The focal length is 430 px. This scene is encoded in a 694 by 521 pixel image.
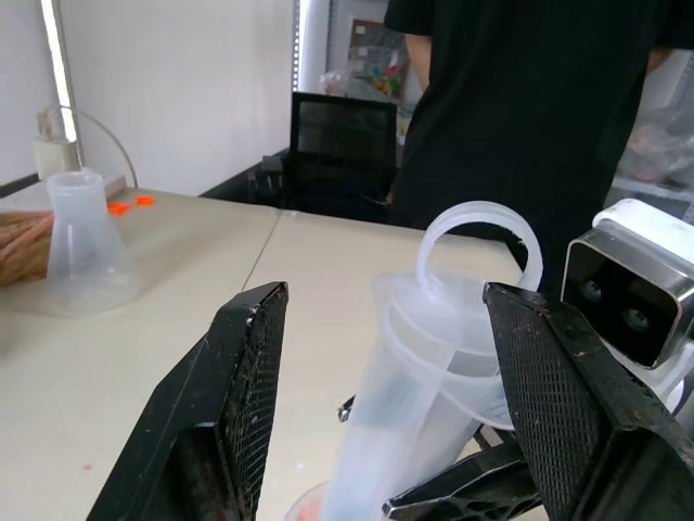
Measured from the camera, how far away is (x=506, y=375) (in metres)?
0.09

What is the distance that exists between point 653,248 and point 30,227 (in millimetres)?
522

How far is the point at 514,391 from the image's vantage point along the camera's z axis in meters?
0.09

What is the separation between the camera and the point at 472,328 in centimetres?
11.6

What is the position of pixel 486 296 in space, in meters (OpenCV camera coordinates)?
(0.034, 0.008, 0.104)

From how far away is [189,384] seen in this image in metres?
0.06

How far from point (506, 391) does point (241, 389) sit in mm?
57

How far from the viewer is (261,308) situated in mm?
81

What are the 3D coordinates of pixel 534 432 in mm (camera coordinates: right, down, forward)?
(35, 31, 77)

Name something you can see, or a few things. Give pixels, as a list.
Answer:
- white plunger ring (477, 245)

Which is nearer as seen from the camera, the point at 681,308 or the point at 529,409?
the point at 529,409

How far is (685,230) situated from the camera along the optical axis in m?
0.13

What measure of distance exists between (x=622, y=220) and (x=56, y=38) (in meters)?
1.03

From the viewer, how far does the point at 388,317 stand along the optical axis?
115mm

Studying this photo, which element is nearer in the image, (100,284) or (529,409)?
(529,409)

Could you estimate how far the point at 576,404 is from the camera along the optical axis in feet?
0.21

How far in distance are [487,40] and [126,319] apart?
64.3 cm

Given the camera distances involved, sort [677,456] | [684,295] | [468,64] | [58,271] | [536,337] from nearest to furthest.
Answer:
[677,456] → [536,337] → [684,295] → [58,271] → [468,64]
